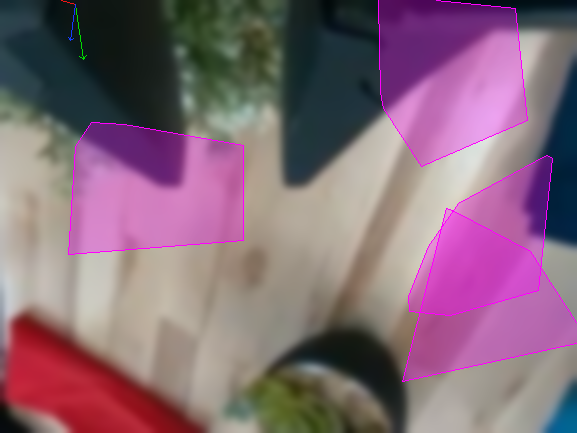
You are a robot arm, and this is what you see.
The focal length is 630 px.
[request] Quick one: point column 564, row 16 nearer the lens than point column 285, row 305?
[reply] yes
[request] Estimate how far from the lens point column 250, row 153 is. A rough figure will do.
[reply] 41cm
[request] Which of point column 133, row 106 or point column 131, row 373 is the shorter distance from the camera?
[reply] point column 133, row 106
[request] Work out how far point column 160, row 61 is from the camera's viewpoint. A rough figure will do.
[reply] 9cm
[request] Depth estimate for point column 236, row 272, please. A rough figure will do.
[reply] 47cm
